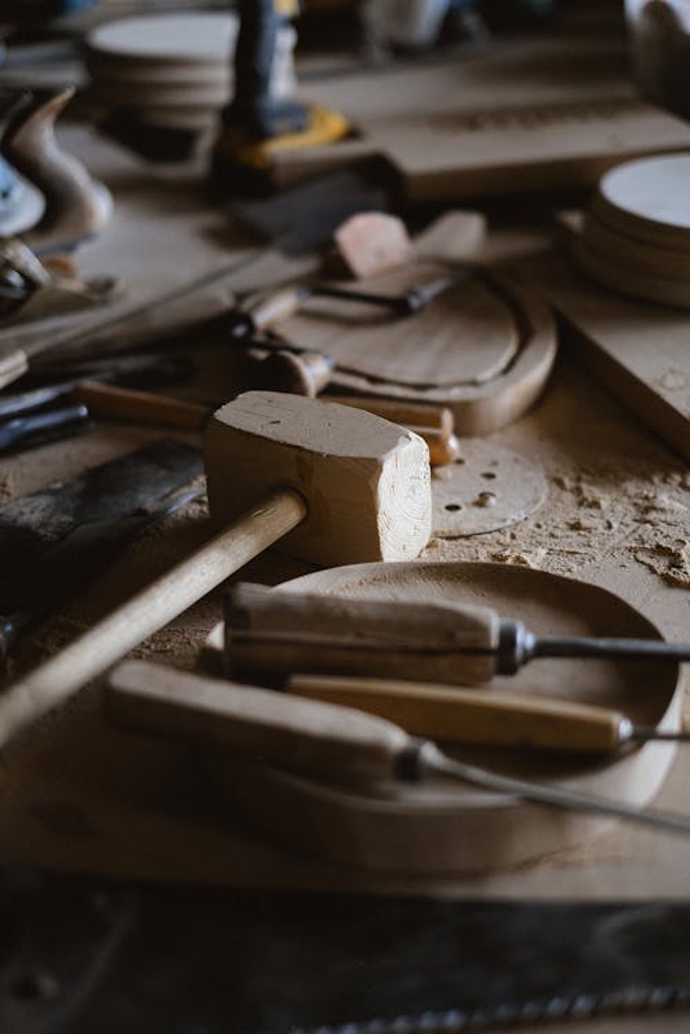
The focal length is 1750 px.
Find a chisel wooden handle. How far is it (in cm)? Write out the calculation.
Pixel: (472, 712)
Edge pixels: (287, 687), (618, 734)
Size in pixels = sqrt((618 - 287)^2 + (734 - 687)^2) = 334 px
Actual size: about 15.0 cm
Depth = focal length * actual size / size in pixels = 1750 * 15.0 / 334 = 78.6 cm
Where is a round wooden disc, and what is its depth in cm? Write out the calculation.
Pixel: (458, 807)
Edge pixels: (272, 836), (657, 637)
Size in pixels = sqrt((657 - 272)^2 + (836 - 637)^2) = 433 px
Actual size: about 19.4 cm
Depth = focal length * actual size / size in pixels = 1750 * 19.4 / 433 = 78.4 cm
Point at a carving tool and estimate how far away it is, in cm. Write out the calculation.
Pixel: (302, 294)
Edge pixels: (228, 316), (468, 272)
Size in pixels = sqrt((468 - 228)^2 + (316 - 272)^2) = 244 px
Actual size: about 16.6 cm
Depth = focal length * actual size / size in pixels = 1750 * 16.6 / 244 = 119.1 cm
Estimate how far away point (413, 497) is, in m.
0.934
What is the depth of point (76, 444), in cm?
109.9
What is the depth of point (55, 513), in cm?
98.7
